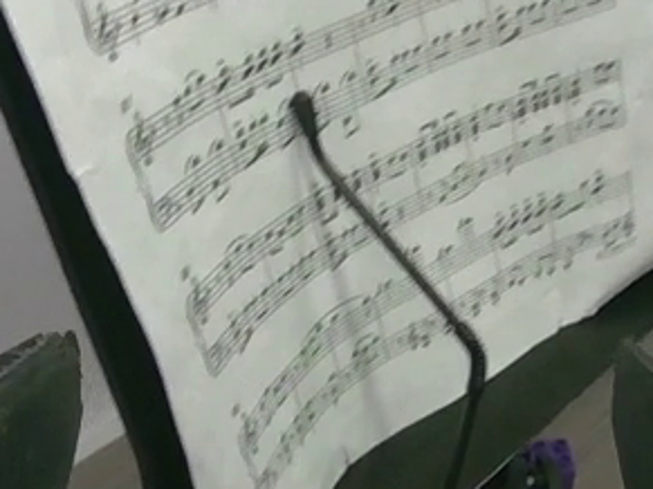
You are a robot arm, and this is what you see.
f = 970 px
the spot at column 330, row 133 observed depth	26.4 cm
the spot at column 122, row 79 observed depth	21.2 cm
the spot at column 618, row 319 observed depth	34.4 cm
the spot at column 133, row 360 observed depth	22.5 cm
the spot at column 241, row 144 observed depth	24.3 cm
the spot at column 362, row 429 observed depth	29.7 cm
